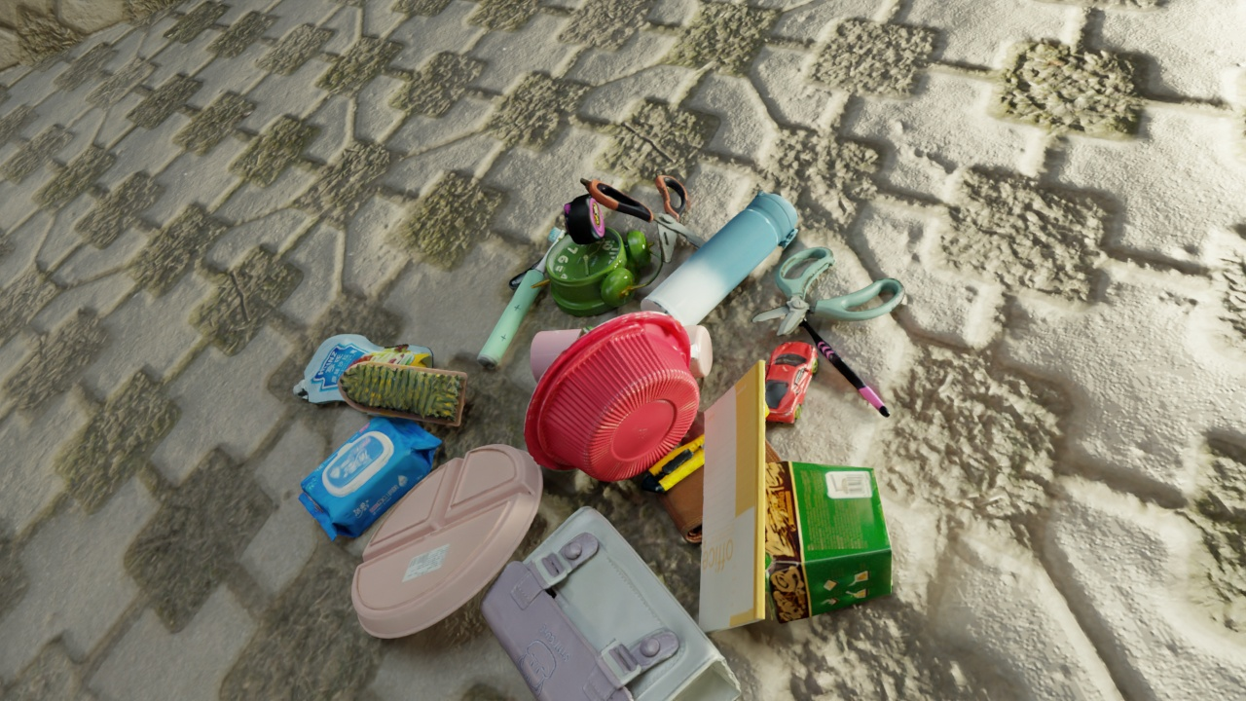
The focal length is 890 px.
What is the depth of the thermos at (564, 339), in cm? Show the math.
Opposite edges: (530, 354), (712, 353)
True size across the line of sight ≈ 20.1 cm
Size in pixels = √((712 - 530)² + (354 - 353)²) = 182 px
Depth = focal length × true size / size in pixels = 890 × 20.1 / 182 = 98.3 cm
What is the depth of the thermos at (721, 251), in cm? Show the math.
Opposite edges: (666, 313), (790, 202)
True size across the line of sight ≈ 19.4 cm
Size in pixels = √((790 - 666)² + (313 - 202)²) = 166 px
Depth = focal length × true size / size in pixels = 890 × 19.4 / 166 = 104.0 cm
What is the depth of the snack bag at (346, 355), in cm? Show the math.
Opposite edges: (293, 394), (422, 346)
True size across the line of sight ≈ 17.5 cm
Size in pixels = √((422 - 293)² + (394 - 346)²) = 138 px
Depth = focal length × true size / size in pixels = 890 × 17.5 / 138 = 112.9 cm
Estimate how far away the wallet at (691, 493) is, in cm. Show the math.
Opposite edges: (766, 443), (680, 533)
True size across the line of sight ≈ 12.1 cm
Size in pixels = √((766 - 680)² + (533 - 443)²) = 124 px
Depth = focal length × true size / size in pixels = 890 × 12.1 / 124 = 86.8 cm
